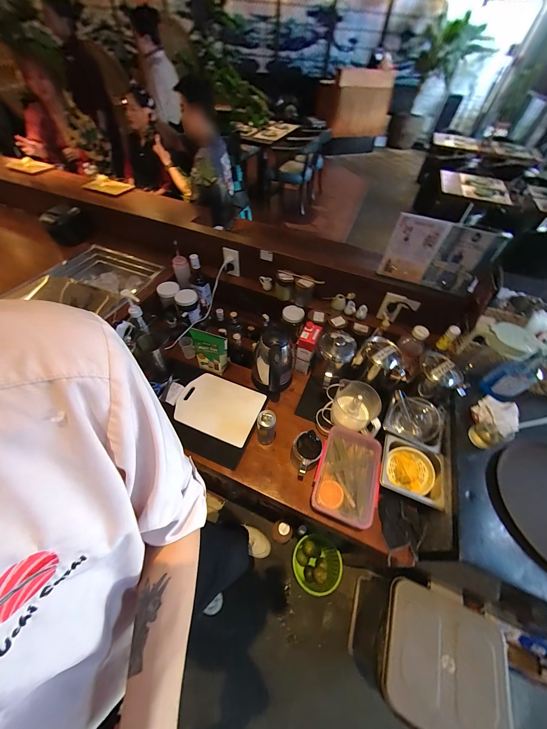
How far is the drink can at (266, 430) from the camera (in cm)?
81.1
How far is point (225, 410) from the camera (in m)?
0.920
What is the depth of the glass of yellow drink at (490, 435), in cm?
73.3
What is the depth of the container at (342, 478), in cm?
76.7
